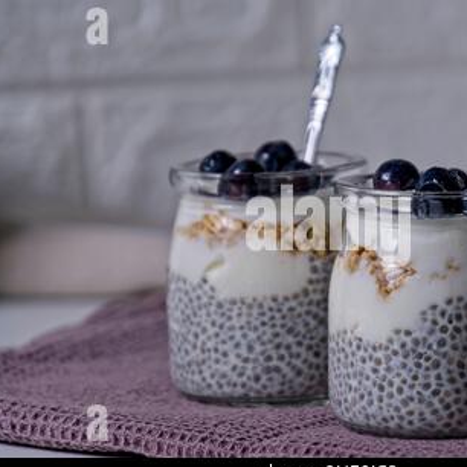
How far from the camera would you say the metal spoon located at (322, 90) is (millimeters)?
~756 mm
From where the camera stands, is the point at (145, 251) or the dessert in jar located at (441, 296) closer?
the dessert in jar located at (441, 296)
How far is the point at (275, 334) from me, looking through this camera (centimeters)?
~71.5 cm
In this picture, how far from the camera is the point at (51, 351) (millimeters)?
~809 mm
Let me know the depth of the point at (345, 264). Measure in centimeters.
~66.8 cm
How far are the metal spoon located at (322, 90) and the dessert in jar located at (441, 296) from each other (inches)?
~5.4 in
